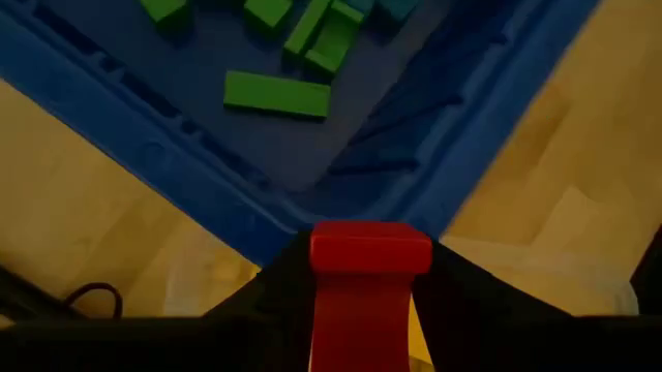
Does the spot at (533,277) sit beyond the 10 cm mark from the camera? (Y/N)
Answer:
Y
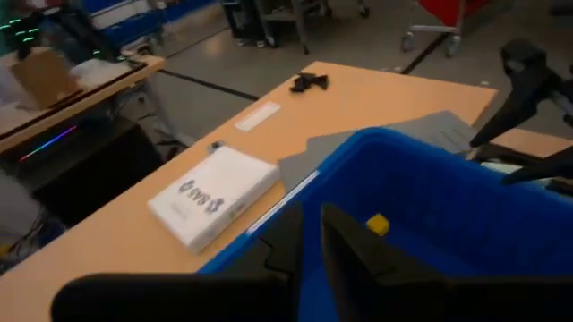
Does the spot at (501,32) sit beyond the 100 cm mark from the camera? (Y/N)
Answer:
Y
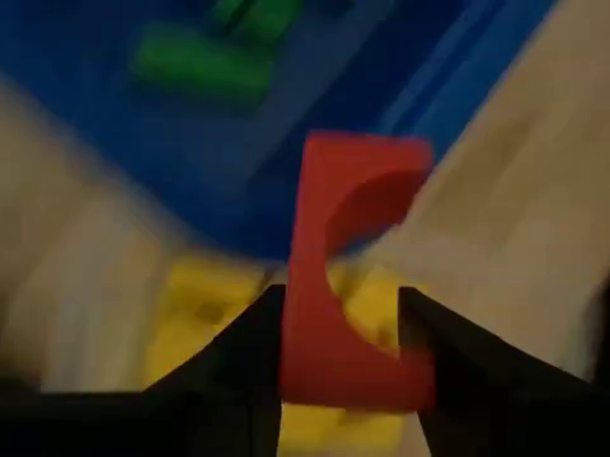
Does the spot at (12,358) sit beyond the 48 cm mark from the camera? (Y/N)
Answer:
N
